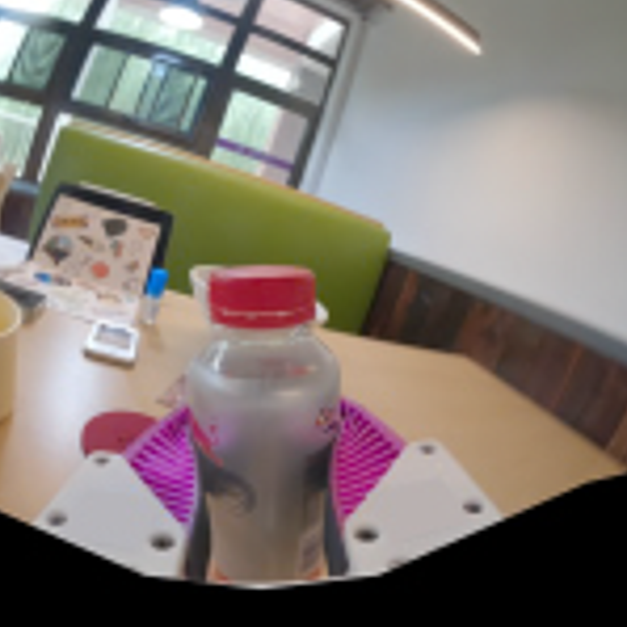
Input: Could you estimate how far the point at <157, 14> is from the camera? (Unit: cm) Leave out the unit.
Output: 197.3
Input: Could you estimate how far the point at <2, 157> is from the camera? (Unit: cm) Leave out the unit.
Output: 187.4
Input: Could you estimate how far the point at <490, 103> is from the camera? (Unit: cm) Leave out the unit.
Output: 127.6
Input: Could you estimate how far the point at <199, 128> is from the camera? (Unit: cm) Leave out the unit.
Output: 252.7
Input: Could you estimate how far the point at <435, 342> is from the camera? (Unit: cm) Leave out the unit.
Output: 114.3
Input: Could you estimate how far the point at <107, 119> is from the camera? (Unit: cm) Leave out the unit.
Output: 219.1
